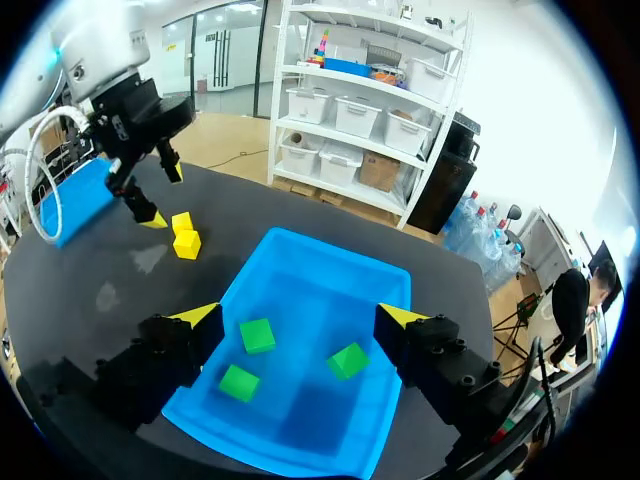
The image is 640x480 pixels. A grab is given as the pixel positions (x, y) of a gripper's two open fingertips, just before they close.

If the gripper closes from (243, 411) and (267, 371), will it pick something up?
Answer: Yes

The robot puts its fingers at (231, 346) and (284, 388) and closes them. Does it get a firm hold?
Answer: No

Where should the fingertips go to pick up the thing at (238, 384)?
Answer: [[220, 372], [266, 397]]

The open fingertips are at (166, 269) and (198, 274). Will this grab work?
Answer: No

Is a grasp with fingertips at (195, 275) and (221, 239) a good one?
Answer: No

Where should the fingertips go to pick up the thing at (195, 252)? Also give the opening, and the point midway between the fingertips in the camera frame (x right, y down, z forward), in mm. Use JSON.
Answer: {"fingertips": [[172, 243], [207, 255]], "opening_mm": 69, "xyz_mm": [-174, 24, 277]}

